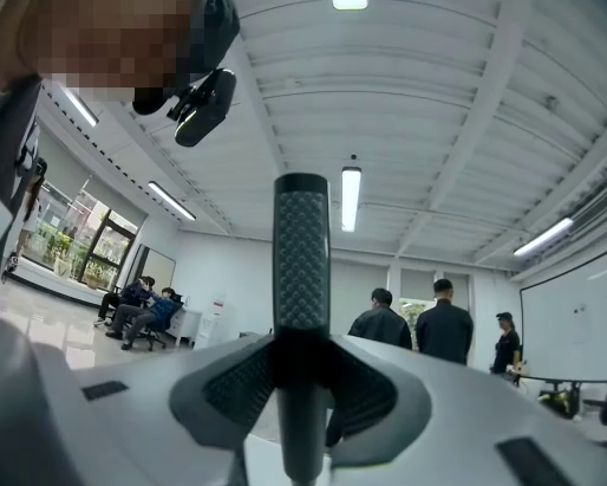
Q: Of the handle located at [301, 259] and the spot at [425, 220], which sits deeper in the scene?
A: the spot at [425, 220]
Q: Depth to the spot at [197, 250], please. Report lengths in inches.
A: approx. 161.9 in
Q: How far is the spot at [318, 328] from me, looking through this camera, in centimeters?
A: approx. 8.1 cm
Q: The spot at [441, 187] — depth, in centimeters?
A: approx. 161.0 cm
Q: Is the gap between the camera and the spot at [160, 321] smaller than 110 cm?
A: no
